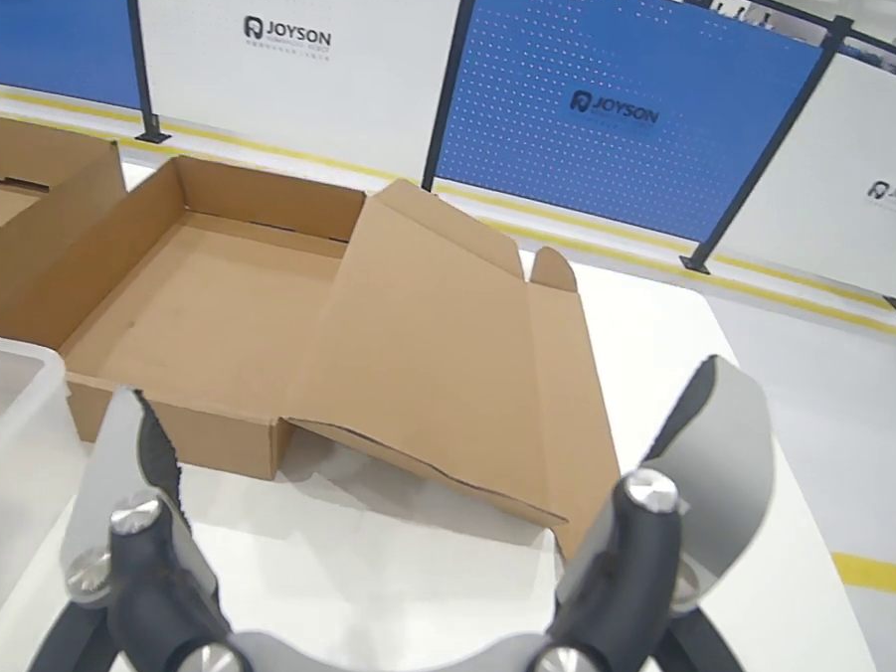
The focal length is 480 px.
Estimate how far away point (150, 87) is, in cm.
236.2
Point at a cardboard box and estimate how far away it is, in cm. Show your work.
Pixel: (260, 305)
Edge pixels: (52, 264), (601, 395)
Size in the image = √((601 - 52)² + (395 - 264)²) = 564 px
True size ≈ 48.0 cm
Depth = focal length × true size / size in the image = 480 × 48.0 / 564 = 40.9 cm
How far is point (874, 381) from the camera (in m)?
1.944
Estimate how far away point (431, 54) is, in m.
2.059
